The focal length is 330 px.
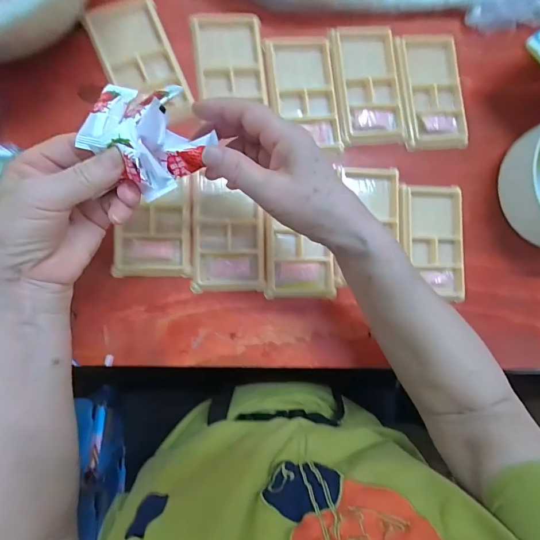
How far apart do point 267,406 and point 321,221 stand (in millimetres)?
257

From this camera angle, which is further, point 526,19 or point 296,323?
point 526,19

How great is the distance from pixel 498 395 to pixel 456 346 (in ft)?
0.182

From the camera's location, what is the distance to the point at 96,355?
34.6 centimetres

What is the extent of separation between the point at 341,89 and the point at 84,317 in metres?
0.382

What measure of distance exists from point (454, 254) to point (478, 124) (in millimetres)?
163

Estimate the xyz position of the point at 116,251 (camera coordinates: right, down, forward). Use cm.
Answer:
(-16.0, -1.9, 34.6)

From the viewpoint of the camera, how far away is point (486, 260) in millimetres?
407

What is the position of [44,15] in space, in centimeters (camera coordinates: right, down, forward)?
(-20.1, -22.7, 29.6)

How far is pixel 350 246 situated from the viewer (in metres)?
0.242

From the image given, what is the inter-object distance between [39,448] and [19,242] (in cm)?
15.1

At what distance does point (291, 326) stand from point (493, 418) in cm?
19.4

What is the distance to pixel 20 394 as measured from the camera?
0.231 m

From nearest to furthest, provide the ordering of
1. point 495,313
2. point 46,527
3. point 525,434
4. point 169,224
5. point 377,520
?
point 377,520 < point 46,527 < point 525,434 < point 169,224 < point 495,313

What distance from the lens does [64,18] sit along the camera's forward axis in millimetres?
325

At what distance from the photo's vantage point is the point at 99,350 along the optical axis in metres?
0.346

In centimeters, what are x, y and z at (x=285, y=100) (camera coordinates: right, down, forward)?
(1.9, -19.9, 39.0)

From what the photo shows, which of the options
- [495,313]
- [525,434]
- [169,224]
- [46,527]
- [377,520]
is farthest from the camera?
[495,313]

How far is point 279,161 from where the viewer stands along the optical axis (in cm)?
23.6

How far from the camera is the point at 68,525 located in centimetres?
25.9

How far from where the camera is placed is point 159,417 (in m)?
0.448

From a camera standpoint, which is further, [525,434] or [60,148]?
[525,434]

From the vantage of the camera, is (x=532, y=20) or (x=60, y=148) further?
(x=532, y=20)
